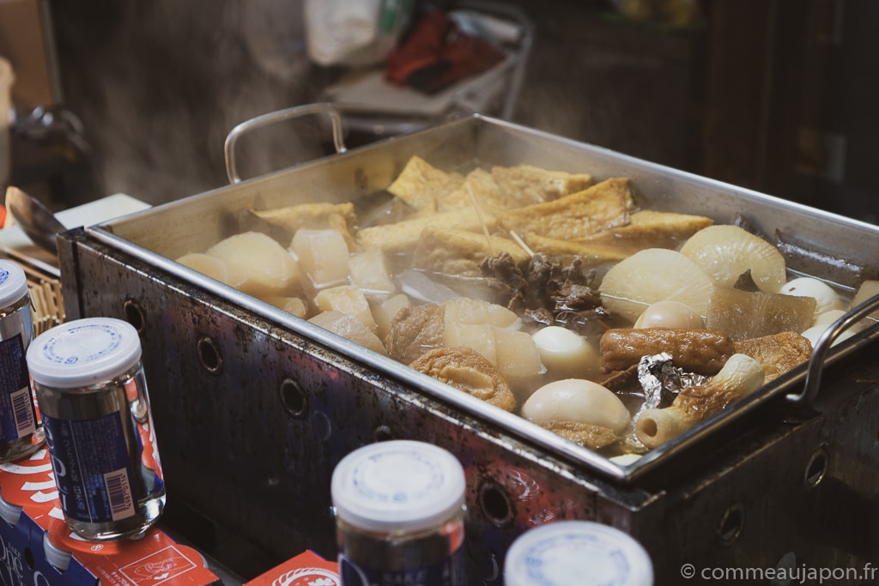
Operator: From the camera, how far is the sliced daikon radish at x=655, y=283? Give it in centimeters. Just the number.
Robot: 94.2
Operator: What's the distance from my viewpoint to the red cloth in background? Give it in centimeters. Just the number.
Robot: 189.4
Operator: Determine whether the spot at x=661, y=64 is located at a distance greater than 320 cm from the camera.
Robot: No.
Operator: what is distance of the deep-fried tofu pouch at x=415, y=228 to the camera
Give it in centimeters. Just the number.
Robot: 103.5
